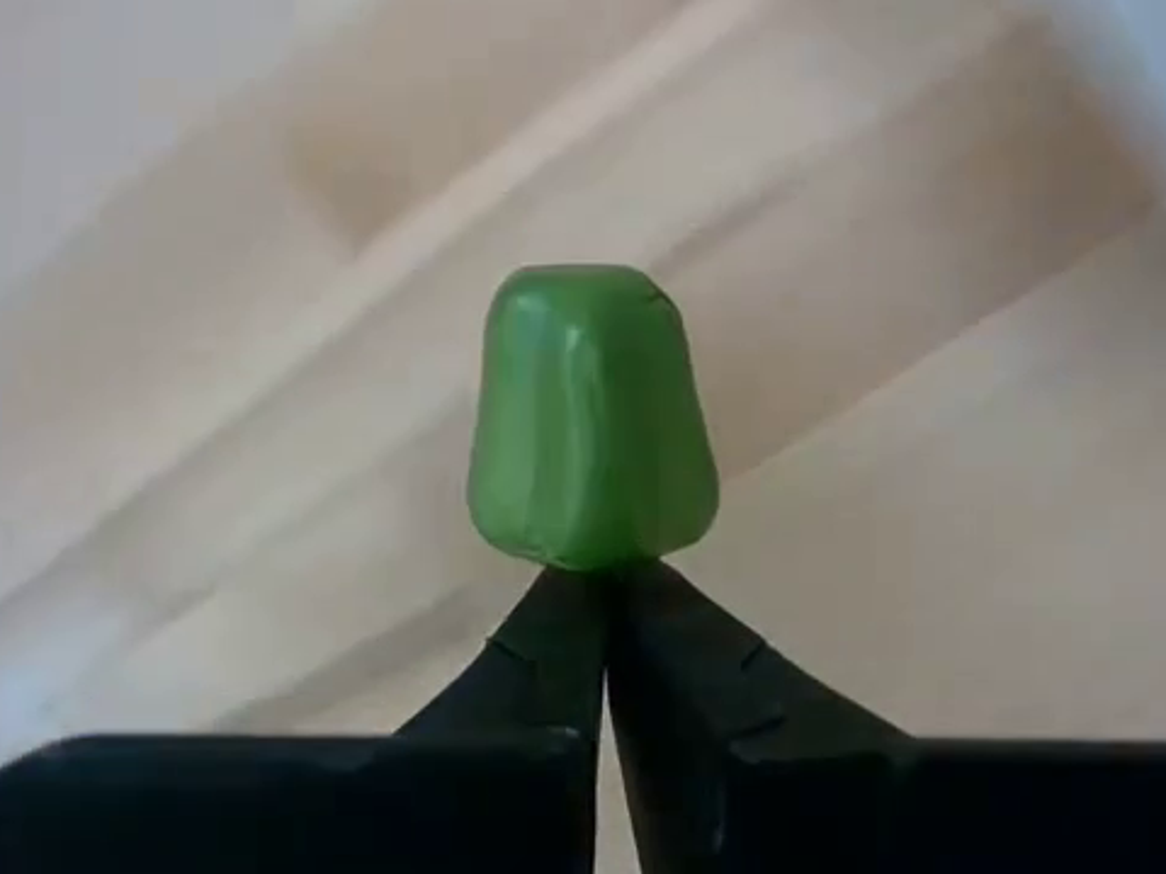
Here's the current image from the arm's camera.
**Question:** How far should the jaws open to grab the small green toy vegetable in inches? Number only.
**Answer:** 1.1

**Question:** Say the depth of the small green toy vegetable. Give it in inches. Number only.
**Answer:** 3.4

